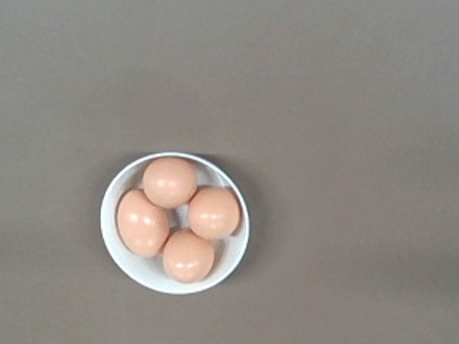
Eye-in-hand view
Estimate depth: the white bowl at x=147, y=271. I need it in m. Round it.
I'd say 0.52 m.
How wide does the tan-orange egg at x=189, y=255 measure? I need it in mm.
That'd be about 41 mm.
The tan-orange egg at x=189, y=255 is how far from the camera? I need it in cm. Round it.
Around 49 cm.
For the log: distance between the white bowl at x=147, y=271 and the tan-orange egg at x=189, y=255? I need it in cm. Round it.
Estimated: 5 cm.
